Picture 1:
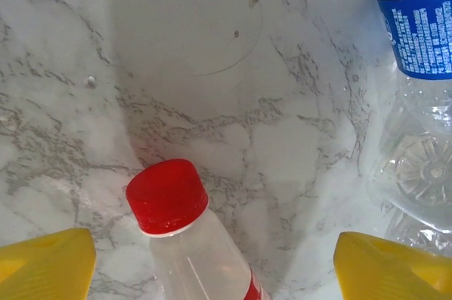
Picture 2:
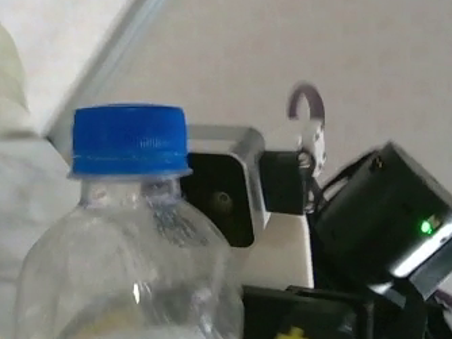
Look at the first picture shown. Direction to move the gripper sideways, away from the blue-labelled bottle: left.
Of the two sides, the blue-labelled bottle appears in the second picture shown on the left.
